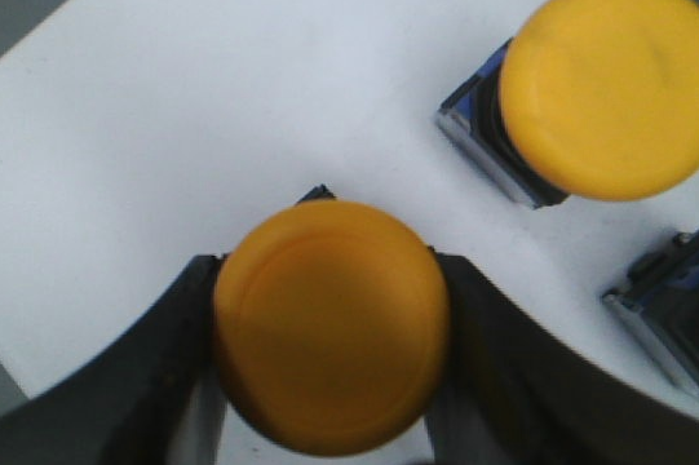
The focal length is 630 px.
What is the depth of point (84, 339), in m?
0.182
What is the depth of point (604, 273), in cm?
17.8
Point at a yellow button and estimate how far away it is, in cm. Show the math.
Pixel: (616, 87)
Edges: (538, 10), (696, 168)
Apparent span = sqrt((696 - 538)^2 + (168 - 10)^2) = 223 px
True span ≈ 3.7 cm
Distance = focal length * true span / apparent span = 630 * 3.7 / 223 = 10.5 cm
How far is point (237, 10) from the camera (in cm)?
18.6
